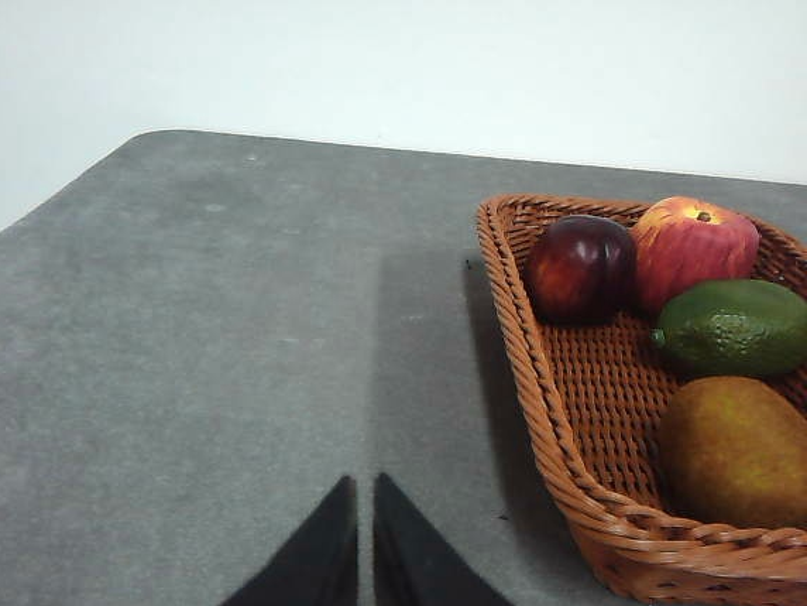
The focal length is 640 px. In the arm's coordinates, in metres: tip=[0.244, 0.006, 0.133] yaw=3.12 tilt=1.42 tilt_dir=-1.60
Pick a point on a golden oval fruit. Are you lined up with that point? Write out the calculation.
Golden oval fruit: at (735, 449)
Where the gripper would land if lowered straight down: below the image
Error right in the image: about 0.143 m
Error up in the image: about 0.101 m
Image right, in the arm's axes = (cos(yaw), sin(yaw)) = (cos(3.12), sin(3.12)) = (-1.000, 0.022)
Image up, in the arm's axes = (-sin(yaw), cos(yaw)) = (-0.022, -1.000)
Move = error right * image right + error up * image up = 0.143 * (-1.000, 0.022) + 0.101 * (-0.022, -1.000) = (-0.145, -0.098) m
New position = tip + move = (0.244, 0.006) + (-0.145, -0.098) = (0.099, -0.092) m
Distance to move = sqrt((-0.145)^2 + (-0.098)^2) = 0.175 m
Lined up (within 0.02 m)? 0.175 >= 0.02, so no
